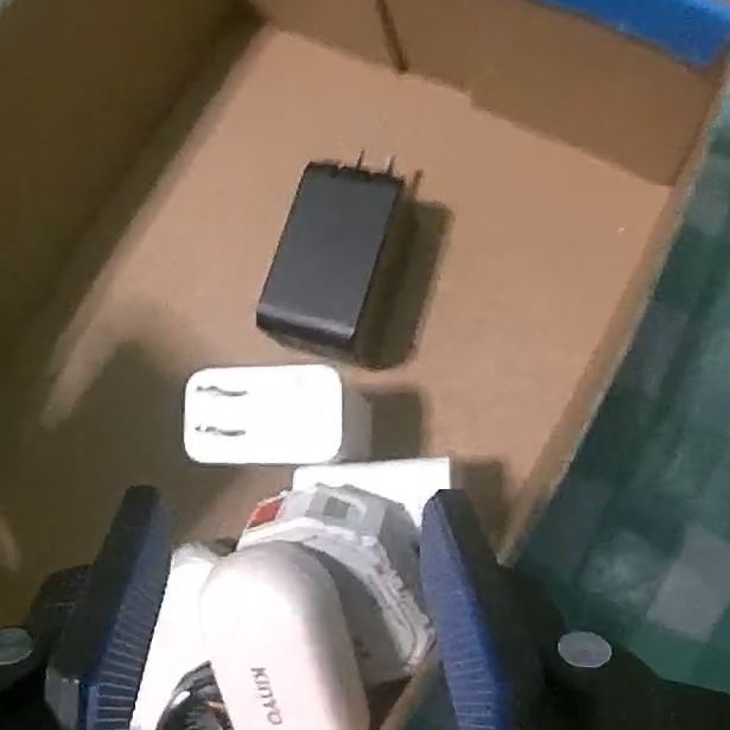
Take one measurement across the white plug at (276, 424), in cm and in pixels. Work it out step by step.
Physical span ≈ 3.0 cm
Endpoints: (276, 366), (276, 464)
Apparent span = 464 - 366 = 98 px
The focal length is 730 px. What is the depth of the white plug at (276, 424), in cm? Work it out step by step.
Depth = focal length * physical span / apparent span = 730 * 3.0 / 98 = 22.3 cm
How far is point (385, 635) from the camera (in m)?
0.189
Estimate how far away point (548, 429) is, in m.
0.251
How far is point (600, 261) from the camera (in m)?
0.259
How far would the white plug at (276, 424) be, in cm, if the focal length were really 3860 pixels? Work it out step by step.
Depth = focal length * physical span / apparent span = 3860 * 3.0 / 98 = 118.2 cm
